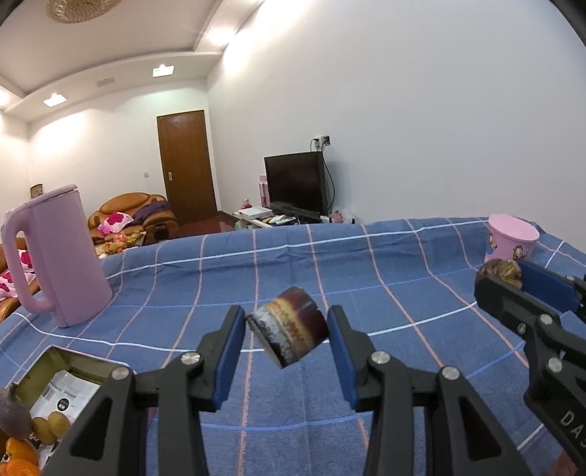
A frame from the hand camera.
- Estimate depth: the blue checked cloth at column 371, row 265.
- Somewhere near 35.2 cm.
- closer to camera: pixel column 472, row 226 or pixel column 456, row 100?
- Pixel column 472, row 226 is the nearer one.
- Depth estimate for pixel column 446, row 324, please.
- The camera is 22.1 cm from pixel column 446, row 324.
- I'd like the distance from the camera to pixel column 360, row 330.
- Pixel column 360, row 330 sits about 24.1 cm away.
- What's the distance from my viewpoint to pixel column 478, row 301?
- Roughly 9.8 cm.
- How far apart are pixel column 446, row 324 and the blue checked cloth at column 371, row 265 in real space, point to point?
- Around 15.2 cm.
